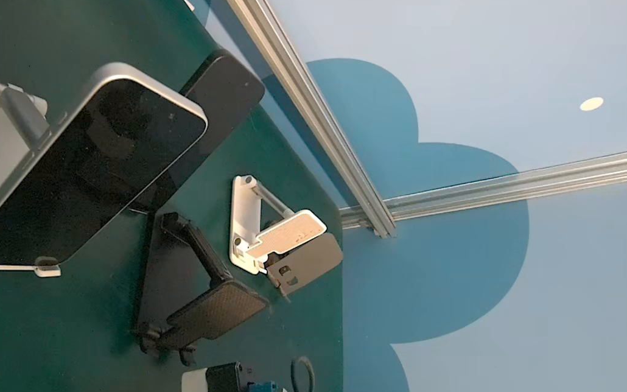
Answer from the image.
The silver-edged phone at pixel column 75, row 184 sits 0.184 metres from the camera.
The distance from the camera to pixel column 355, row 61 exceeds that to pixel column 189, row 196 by 0.178 metres.
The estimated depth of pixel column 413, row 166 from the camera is 0.798 metres.
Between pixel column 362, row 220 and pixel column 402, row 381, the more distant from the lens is pixel column 362, row 220.
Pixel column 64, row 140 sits 0.160 metres from the camera.
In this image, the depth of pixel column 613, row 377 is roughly 0.694 metres.
